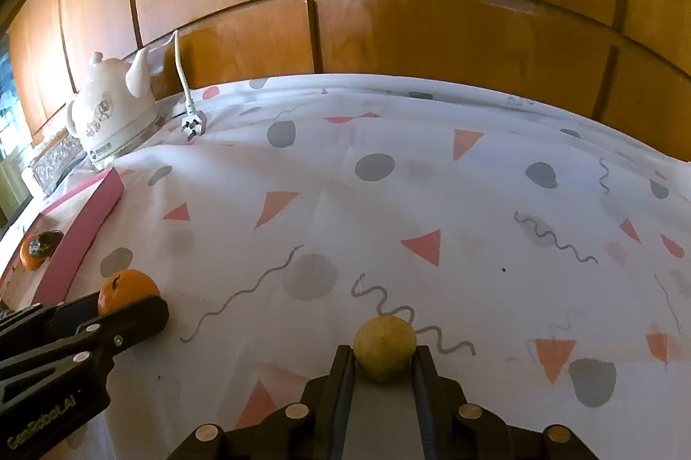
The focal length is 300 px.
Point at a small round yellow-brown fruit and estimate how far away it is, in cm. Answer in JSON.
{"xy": [384, 342], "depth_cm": 10.9}
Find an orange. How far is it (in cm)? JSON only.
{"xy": [125, 287], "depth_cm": 10.6}
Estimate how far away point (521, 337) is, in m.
0.131
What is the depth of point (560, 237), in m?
0.175
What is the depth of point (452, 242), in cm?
17.1
